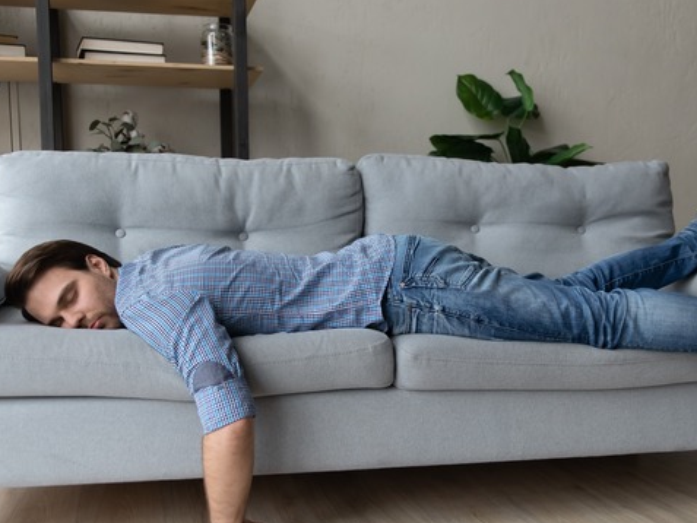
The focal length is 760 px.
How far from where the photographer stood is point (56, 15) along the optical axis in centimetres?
253

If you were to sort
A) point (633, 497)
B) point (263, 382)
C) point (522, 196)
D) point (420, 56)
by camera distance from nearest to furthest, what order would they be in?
point (263, 382)
point (633, 497)
point (522, 196)
point (420, 56)

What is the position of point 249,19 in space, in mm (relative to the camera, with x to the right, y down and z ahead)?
(-354, -862, 2719)

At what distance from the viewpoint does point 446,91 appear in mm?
2913

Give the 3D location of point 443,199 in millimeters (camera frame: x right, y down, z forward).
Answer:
(251, -164, 2015)

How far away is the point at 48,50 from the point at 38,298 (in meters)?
1.06

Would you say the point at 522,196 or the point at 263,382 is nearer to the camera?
the point at 263,382

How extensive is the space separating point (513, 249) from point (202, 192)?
32.5 inches

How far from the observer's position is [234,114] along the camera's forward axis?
2492 millimetres

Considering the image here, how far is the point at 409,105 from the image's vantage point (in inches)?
114

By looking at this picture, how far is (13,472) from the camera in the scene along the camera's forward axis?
1.36 metres

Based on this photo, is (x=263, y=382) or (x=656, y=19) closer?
(x=263, y=382)

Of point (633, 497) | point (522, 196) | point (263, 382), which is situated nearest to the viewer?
point (263, 382)

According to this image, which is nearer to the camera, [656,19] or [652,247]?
[652,247]

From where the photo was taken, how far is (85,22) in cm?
258

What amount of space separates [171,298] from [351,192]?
761 mm

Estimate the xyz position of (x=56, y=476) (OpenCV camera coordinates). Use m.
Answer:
(-0.53, 0.39, 1.37)

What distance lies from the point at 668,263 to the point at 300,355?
3.18 ft

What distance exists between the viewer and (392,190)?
2.02 metres

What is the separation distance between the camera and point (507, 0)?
2935 millimetres

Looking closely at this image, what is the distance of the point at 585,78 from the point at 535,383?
6.19ft

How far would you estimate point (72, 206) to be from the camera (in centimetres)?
183

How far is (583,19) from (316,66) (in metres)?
1.10
